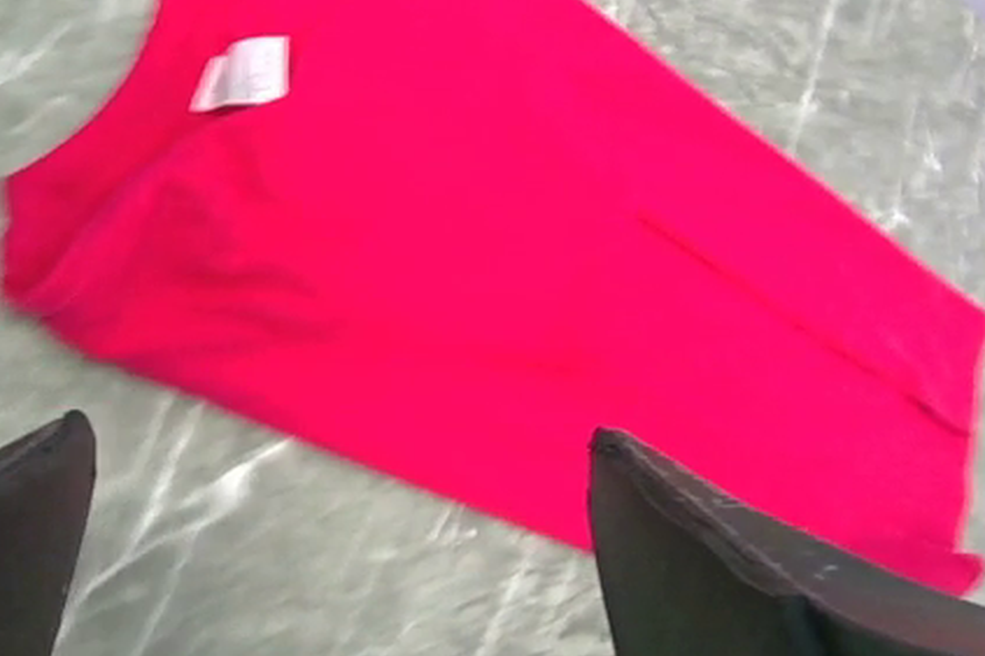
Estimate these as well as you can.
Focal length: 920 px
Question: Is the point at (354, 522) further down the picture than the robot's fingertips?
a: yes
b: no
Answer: a

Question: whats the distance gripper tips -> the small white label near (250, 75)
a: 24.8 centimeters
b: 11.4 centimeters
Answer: a

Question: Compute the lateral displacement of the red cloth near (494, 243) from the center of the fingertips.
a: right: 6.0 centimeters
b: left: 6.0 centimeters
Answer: a

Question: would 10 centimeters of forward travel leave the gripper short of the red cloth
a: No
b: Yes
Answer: b

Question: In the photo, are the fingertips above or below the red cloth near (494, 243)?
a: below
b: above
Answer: a

